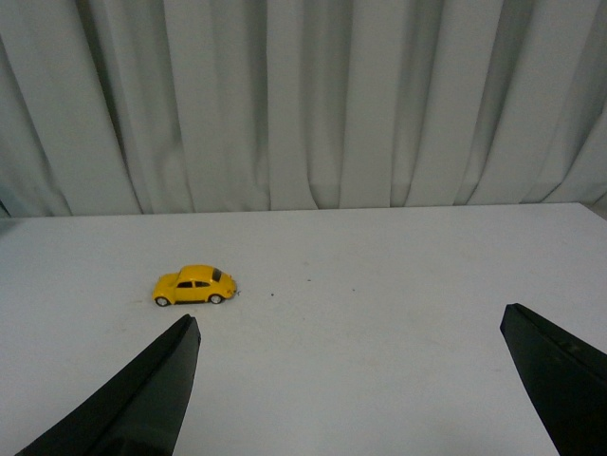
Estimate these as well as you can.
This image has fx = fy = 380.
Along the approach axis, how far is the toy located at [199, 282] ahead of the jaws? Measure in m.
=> 0.28
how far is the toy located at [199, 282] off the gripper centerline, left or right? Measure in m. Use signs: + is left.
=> +0.13
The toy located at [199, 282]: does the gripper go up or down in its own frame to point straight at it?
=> down
